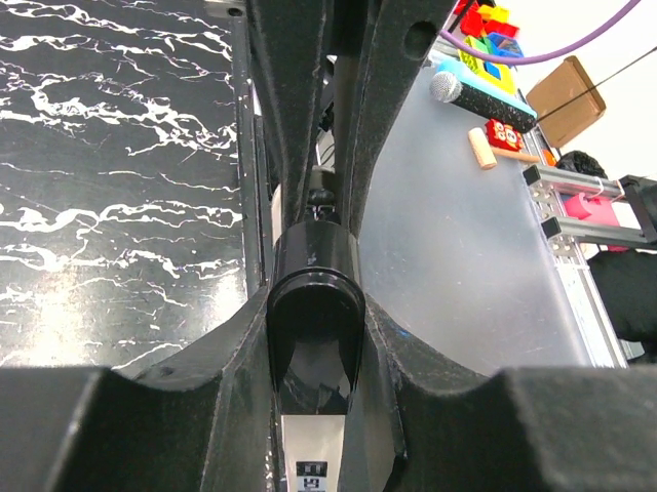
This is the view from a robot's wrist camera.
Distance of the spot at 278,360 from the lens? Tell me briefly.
The depth of the spot at 278,360 is 0.089 m.

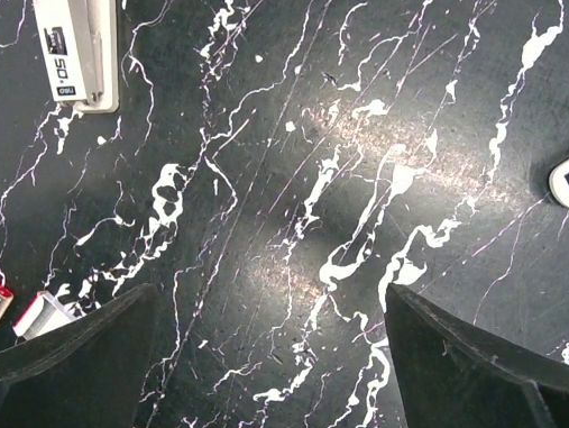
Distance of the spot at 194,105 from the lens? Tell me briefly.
The depth of the spot at 194,105 is 0.303 m.

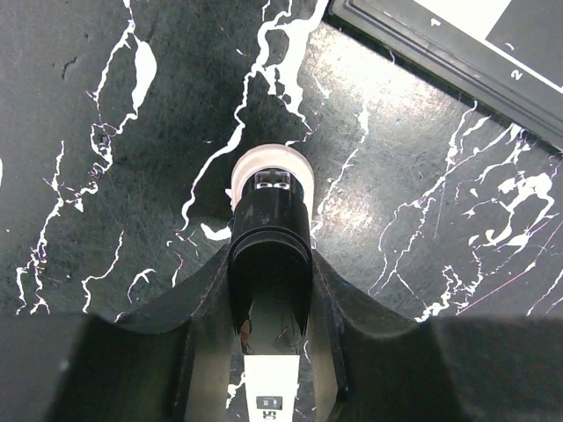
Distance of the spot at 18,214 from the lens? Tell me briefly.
The depth of the spot at 18,214 is 0.166 m.

